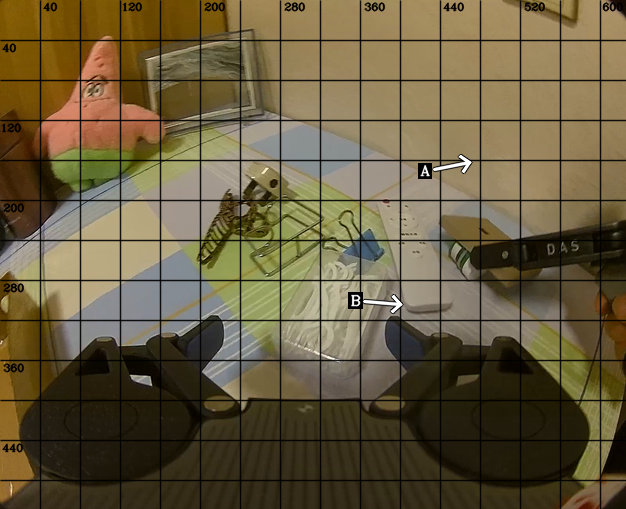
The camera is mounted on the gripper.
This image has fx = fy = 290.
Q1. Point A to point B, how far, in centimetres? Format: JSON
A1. {"value_cm": 20.7}

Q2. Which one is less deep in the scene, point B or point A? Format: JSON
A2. {"value": "point B"}

